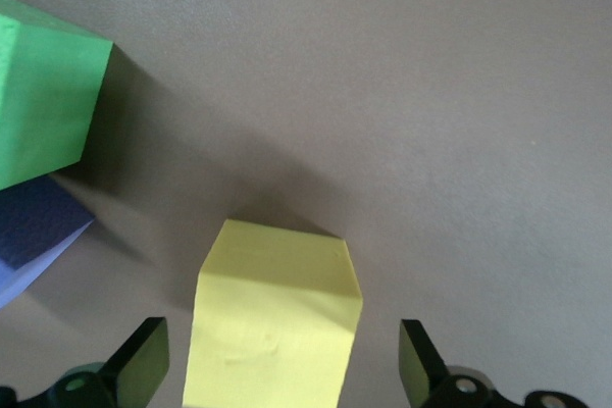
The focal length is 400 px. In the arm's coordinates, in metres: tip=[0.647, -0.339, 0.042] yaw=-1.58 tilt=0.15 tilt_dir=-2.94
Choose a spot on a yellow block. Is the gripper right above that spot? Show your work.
Yellow block: at (278, 304)
Spot straight below the gripper: (283, 341)
Gap right in the image ≈ 0.000 m
Gap up in the image ≈ 0.024 m
Image right, in the arm's axes = (cos(yaw), sin(yaw)) = (cos(-1.58), sin(-1.58)) = (-0.009, -1.000)
Image up, in the arm's axes = (-sin(yaw), cos(yaw)) = (1.000, -0.009)
Move = gap right · image right + gap up · image up = 0.000 · (-0.009, -1.000) + 0.024 · (1.000, -0.009) = (0.024, 0.000) m
New position = tip + move = (0.647, -0.339) + (0.024, 0.000) = (0.671, -0.339) m
Distance to move = √(0.024² + 0.000²) = 0.024 m
Lined up (within 0.02 m)? 0.024 ≥ 0.02, so no
